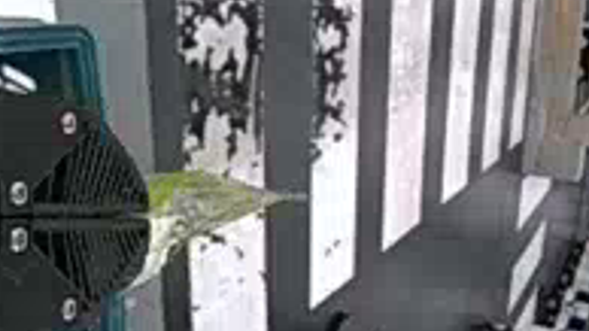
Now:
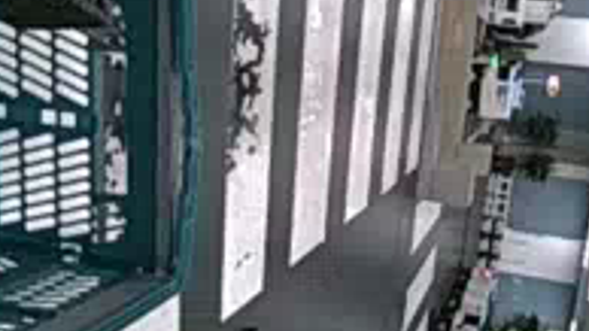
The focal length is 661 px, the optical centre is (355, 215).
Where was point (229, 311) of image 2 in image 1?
[318, 298]
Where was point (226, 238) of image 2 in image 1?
[313, 227]
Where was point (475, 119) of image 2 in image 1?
[587, 88]
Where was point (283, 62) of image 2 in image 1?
[369, 46]
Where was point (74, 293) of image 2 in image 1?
out of view
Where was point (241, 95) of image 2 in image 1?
[324, 83]
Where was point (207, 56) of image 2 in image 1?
[287, 48]
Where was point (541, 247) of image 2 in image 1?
out of view
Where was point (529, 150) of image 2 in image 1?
out of view
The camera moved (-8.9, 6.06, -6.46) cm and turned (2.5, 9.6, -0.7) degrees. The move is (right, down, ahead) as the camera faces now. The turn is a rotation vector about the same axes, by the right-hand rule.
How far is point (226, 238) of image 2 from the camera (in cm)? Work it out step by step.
Same point in image 1: (313, 227)
Lens distortion: small
Corrected for the turn = (313, 227) rotated by (-2.5, -9.6, 0.7) degrees = (199, 255)
Disparity in x = 199 − 226 = -27 px
Pixels from centre = 199 − 355 = -156 px
Depth = (focal length × move right − pixels from centre × move ahead) / disparity = (661 × (-8.9) − (-156) × (-6.46)) / (-27) = (-5882.9 − 1007.76) / (-27) = -6890.66 / (-27) = 255.2 cm
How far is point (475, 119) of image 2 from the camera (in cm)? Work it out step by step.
Same point in image 1: (587, 88)
Lens distortion: small
Corrected for the turn = (587, 88) rotated by (-2.5, -9.6, 0.7) degrees = (469, 125)
Disparity in x = 469 − 475 = -6 px, too small to triangulate
Depth ≈ 945.9 cm
